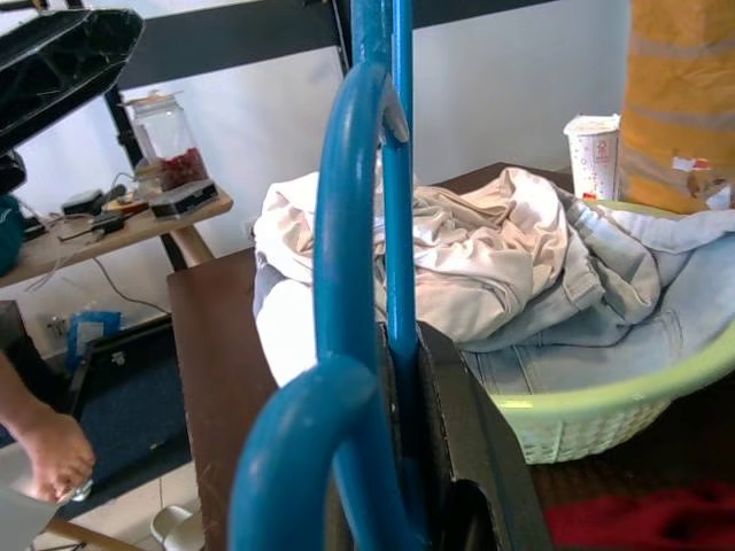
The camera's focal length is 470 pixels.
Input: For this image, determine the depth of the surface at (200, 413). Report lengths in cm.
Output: 43.1 centimeters
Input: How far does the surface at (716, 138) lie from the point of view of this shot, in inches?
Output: 11.6 inches
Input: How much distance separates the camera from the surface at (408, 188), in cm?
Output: 9.2 centimeters
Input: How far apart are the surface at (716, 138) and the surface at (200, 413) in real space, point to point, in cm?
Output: 45.8 centimeters
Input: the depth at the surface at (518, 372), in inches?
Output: 13.6 inches
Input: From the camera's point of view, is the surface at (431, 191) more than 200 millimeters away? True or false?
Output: true
